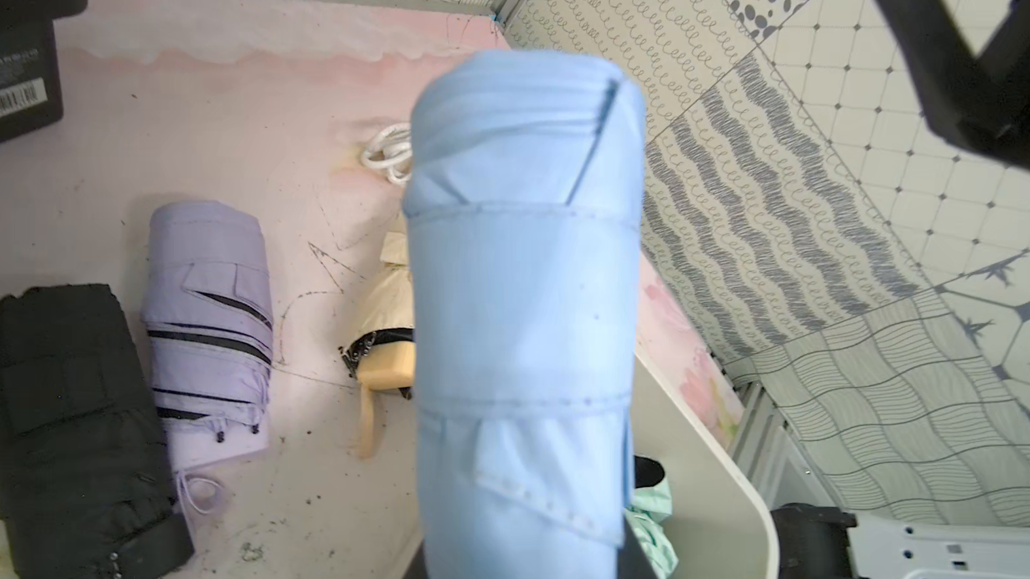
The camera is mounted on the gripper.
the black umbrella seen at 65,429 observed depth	218 mm
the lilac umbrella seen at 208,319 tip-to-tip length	161 mm
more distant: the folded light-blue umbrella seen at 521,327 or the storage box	the storage box
